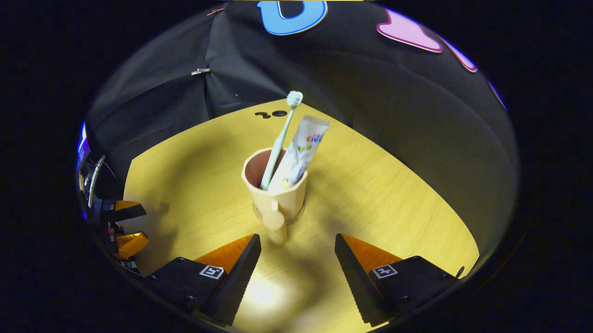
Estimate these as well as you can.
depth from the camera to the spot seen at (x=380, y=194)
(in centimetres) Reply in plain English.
The spot seen at (x=380, y=194) appears at a camera distance of 25.3cm.
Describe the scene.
A light-coloured mug holding a toothbrush and a tube sits on a pale wooden table. Black and orange gripper fingers reach in from the bottom, and dark fabric surrounds the table. Parts of blue and pink shapes show at the top.
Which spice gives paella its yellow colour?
Saffron
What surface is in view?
It is a pale yellowish wooden tabletop with dark fabric around it.
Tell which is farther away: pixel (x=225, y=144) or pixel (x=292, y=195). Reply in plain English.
Depth comparison of pixel (x=225, y=144) and pixel (x=292, y=195): the farther is pixel (x=225, y=144).
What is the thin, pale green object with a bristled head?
A toothbrush
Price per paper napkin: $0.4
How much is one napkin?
$0.4
